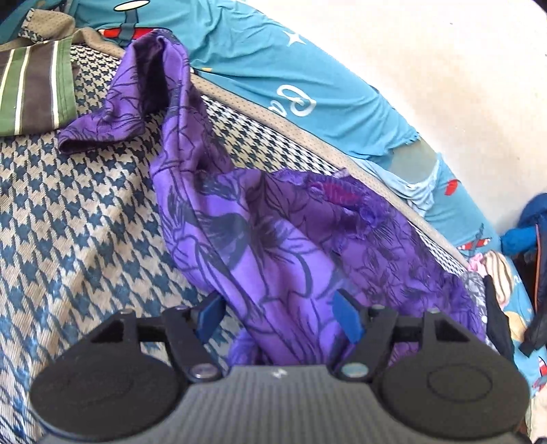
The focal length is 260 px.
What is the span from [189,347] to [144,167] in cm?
21.3

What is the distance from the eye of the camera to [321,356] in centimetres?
15.7

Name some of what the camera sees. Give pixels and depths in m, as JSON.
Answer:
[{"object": "houndstooth bed cover", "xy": [68, 212], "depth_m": 0.150}]

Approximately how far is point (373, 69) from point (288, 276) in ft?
1.77

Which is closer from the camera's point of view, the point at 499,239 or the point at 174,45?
the point at 174,45

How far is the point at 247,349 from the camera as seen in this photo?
0.553ft

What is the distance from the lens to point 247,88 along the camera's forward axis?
40.4cm

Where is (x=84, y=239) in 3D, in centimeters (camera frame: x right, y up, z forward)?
(-14.3, -0.3, 14.7)

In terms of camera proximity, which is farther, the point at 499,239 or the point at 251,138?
the point at 499,239

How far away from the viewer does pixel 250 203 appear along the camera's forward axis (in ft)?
0.72

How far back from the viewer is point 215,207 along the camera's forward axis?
185 millimetres

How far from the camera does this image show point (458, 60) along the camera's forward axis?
15.79 inches

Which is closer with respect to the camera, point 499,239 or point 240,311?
point 240,311

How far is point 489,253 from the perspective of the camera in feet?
2.28

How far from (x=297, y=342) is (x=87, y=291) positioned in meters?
0.14

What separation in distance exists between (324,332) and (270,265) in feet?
0.19

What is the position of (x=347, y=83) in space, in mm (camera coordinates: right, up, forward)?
(132, 298, 424)

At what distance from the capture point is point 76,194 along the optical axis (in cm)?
16.3
